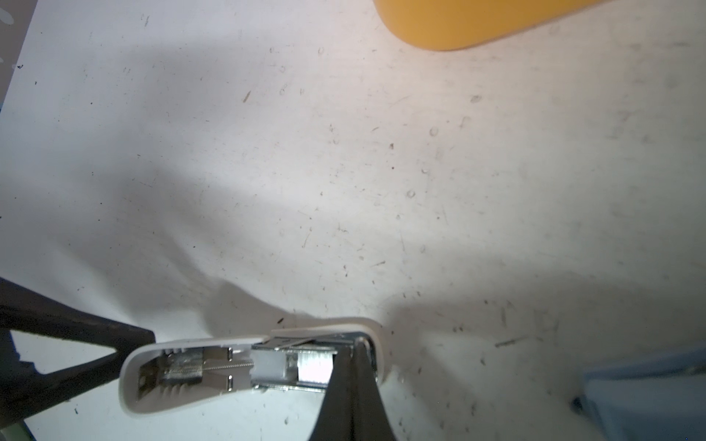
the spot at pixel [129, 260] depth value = 18.3 centimetres.
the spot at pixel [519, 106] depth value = 10.3 centimetres.
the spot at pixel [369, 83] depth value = 12.9 centimetres.
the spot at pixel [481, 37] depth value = 10.3 centimetres.
